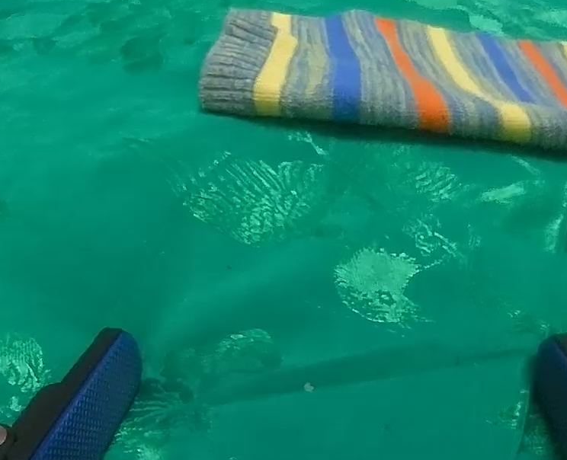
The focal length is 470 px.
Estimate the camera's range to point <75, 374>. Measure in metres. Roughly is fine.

0.08

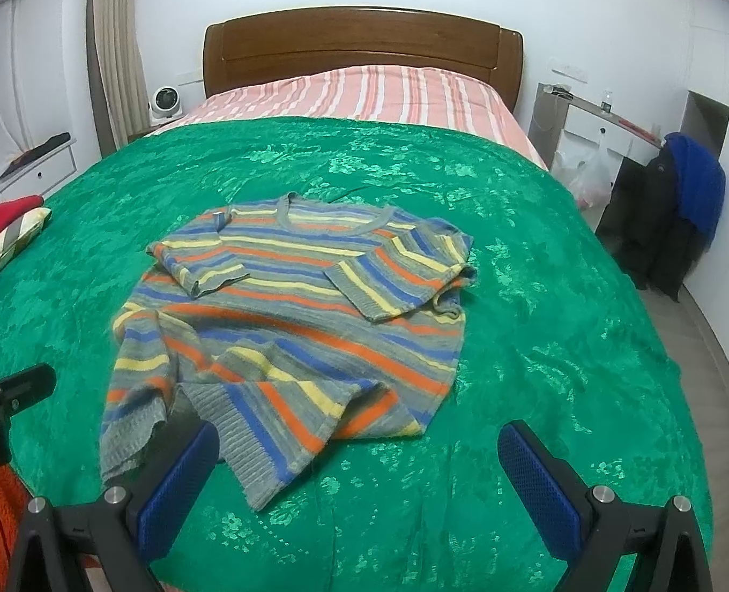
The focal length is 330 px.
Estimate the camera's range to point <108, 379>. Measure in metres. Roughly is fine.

0.25

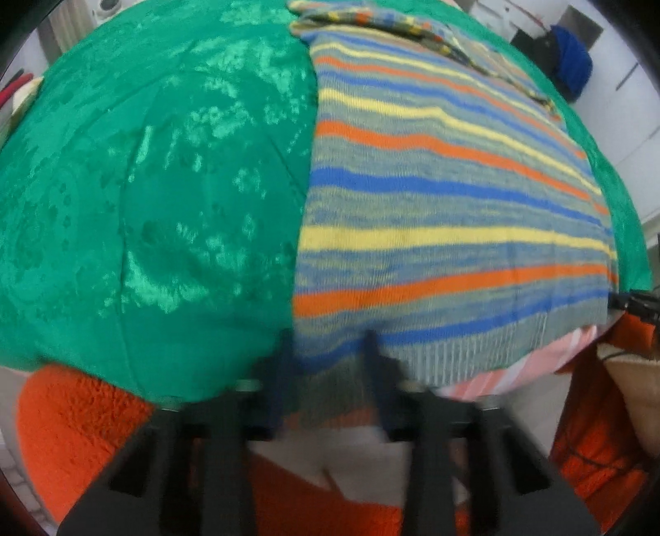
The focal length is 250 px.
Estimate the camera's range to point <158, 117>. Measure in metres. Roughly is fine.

0.11

